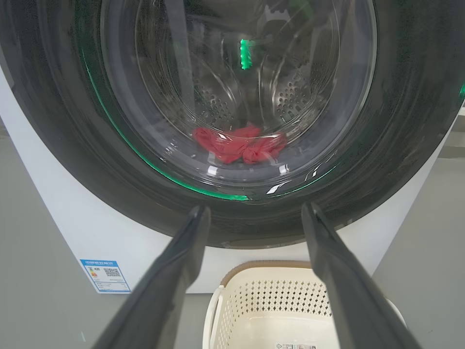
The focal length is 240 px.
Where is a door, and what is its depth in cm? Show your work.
Position in the image: (50, 121)
Edge pixels: (31, 124), (451, 124)
Apparent span = 451 - 31 = 420 px
Physical span ≈ 47.0 cm
Depth = focal length * physical span / apparent span = 240 * 47.0 / 420 = 26.9 cm
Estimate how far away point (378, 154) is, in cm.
29.7
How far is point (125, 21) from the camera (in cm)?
25.3
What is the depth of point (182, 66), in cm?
31.8
